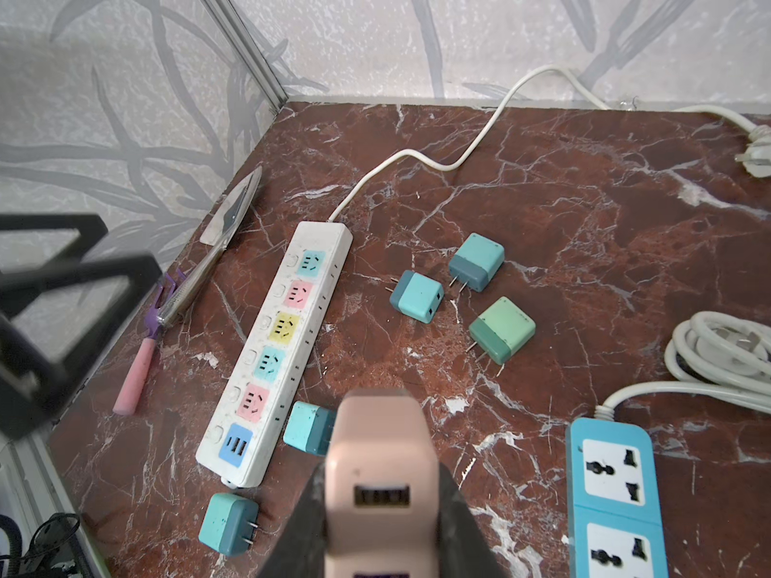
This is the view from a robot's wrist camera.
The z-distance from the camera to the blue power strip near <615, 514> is 22 cm.
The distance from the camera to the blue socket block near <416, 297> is 35 cm.
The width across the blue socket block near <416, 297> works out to 5 cm.
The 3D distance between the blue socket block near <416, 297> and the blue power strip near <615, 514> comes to 22 cm.
